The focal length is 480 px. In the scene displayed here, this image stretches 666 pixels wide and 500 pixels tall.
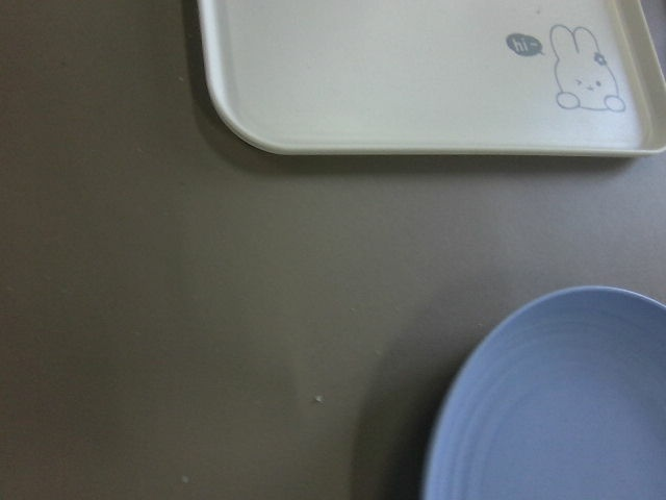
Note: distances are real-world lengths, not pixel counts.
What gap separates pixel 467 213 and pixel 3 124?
0.22m

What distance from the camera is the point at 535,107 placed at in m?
0.30

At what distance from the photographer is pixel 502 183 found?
0.28 meters

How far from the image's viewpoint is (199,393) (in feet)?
0.66

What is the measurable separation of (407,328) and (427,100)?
129 mm

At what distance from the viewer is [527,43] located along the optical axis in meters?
0.31

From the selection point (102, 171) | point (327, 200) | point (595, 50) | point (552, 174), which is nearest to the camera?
point (102, 171)

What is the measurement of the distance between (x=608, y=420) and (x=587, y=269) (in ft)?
0.28

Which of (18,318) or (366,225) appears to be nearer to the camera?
(18,318)

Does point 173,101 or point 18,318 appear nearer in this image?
point 18,318

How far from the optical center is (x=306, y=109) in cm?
24.8

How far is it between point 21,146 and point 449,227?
20.4 centimetres

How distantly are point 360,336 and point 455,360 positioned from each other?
52 mm

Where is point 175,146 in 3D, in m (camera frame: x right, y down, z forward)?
(-0.073, -0.049, 0.223)

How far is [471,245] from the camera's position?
26.3 cm

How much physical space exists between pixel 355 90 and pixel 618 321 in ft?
0.62

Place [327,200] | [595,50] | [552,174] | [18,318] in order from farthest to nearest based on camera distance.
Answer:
[595,50] → [552,174] → [327,200] → [18,318]

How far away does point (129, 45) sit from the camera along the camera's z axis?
0.23m

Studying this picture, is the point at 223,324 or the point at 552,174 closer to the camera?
the point at 223,324

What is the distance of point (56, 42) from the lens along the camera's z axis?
0.710ft

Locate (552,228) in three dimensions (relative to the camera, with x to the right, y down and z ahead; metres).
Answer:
(0.128, -0.014, 0.284)

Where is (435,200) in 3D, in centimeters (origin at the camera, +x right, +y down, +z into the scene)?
(5.5, -2.8, 26.2)

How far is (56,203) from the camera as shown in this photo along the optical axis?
20.1 cm
